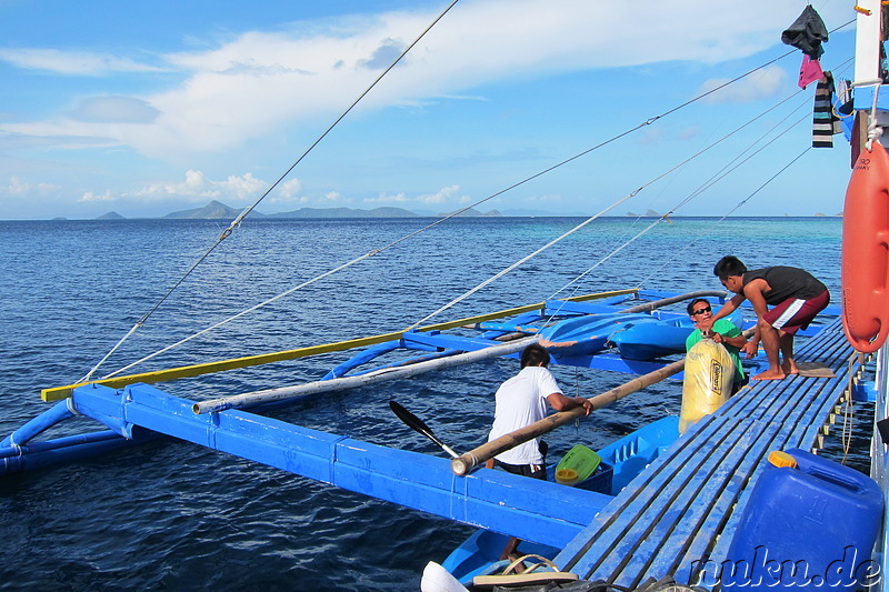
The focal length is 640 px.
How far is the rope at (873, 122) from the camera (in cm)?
297.7
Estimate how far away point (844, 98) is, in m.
6.094
